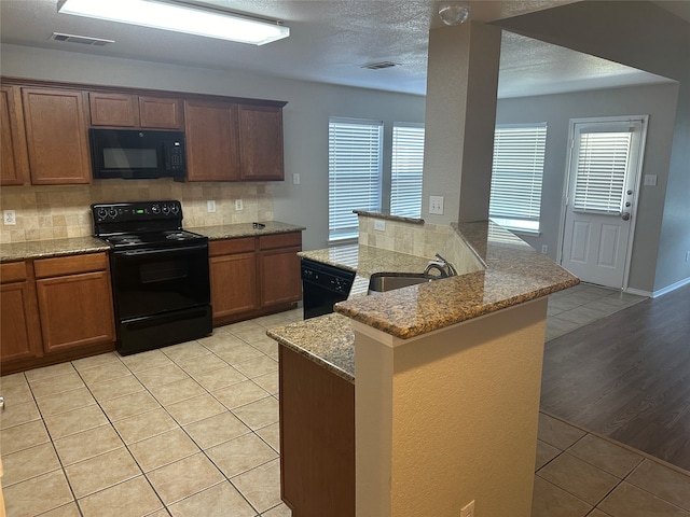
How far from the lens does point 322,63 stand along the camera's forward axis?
4.07 metres

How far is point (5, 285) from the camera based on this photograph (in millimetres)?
3242

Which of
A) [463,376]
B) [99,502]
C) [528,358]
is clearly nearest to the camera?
[463,376]

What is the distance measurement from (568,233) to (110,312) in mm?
5460

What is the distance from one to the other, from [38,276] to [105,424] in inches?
51.0

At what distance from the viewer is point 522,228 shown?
670cm

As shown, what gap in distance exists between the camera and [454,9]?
2.31 meters

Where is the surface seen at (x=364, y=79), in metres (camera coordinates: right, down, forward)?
(0.21, -1.92, 4.98)

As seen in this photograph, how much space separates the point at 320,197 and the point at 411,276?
10.4 feet

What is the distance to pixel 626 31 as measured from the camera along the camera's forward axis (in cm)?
377

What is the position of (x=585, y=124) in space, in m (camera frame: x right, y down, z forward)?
(3.00, -1.67, 5.80)

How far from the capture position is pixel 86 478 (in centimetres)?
233

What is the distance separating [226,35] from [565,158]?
188 inches

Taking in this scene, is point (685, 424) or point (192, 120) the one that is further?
point (192, 120)

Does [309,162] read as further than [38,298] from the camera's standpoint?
Yes

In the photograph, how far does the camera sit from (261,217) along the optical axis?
16.7 feet

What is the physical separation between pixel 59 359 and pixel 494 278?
3.51 m

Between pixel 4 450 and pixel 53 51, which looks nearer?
pixel 4 450

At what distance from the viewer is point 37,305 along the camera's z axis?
3400mm

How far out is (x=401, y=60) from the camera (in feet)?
12.9

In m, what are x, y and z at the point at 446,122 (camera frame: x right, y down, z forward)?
(0.63, -0.84, 2.86)

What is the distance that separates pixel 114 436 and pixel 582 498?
250cm

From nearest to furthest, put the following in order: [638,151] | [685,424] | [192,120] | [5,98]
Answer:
[685,424], [5,98], [192,120], [638,151]
